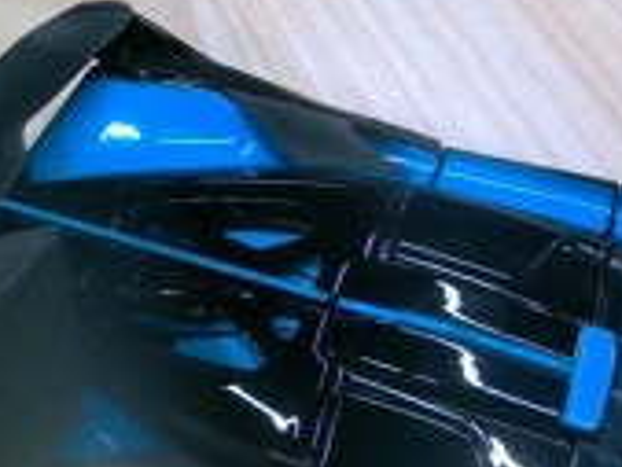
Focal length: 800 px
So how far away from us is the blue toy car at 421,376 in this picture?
Approx. 3.4 inches
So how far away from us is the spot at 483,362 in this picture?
Approx. 3.4 inches
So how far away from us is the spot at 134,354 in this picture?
Approx. 3.6 inches
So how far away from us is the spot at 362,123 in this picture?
Approx. 4.5 inches
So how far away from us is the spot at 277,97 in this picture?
Approx. 4.5 inches
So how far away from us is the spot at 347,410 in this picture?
Approx. 3.5 inches
